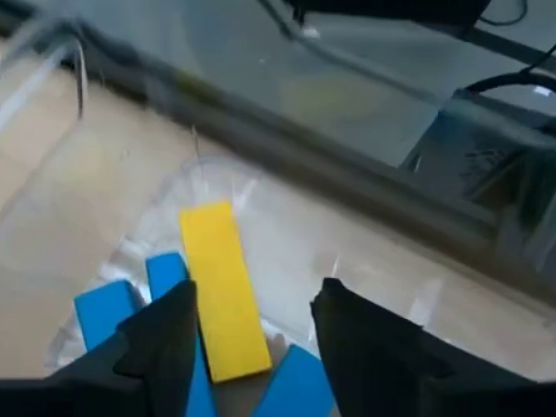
(1) What's the left-right and up-down distance between where the gripper is pointing and the yellow block at x=237, y=354 (centimeters)? Answer in a sentence.
Solution: Slide 0.5 centimeters left and 4.7 centimeters down.
(2) Is the long blue block at x=165, y=267 left or right of the gripper, and by how much (centimeters)? Reply in plain English.
Solution: 3.4 centimeters left to line up with the long blue block at x=165, y=267.
